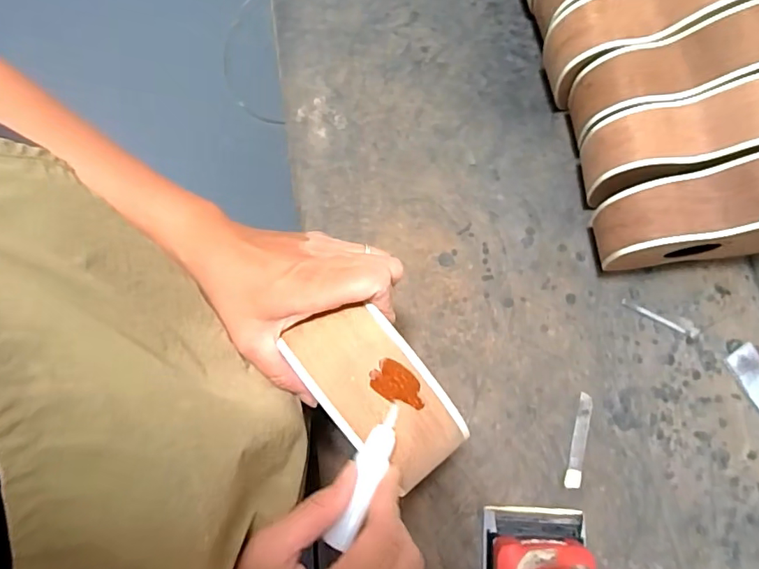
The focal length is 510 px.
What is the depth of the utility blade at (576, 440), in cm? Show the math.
Endpoints: (586, 393), (571, 489)
Actual size ≈ 10.7 cm
Apparent size = √((586 − 571)² + (489 − 393)²) = 97 px
Distance = focal length × actual size ÷ apparent size = 510 × 10.7 ÷ 97 = 56.3 cm
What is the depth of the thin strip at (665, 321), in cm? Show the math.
Endpoints: (622, 299), (699, 336)
Actual size ≈ 9.9 cm
Apparent size = √((699 − 622)² + (336 − 299)²) = 85 px
Distance = focal length × actual size ÷ apparent size = 510 × 9.9 ÷ 85 = 59.4 cm
